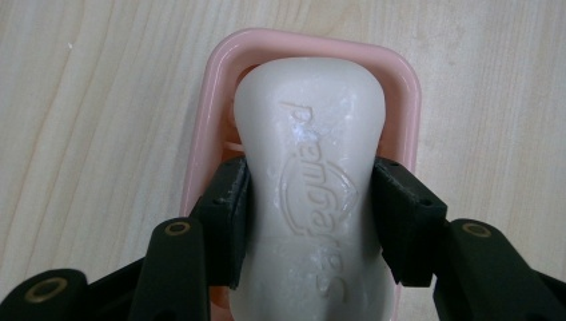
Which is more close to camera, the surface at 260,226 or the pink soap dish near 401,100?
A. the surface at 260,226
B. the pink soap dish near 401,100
A
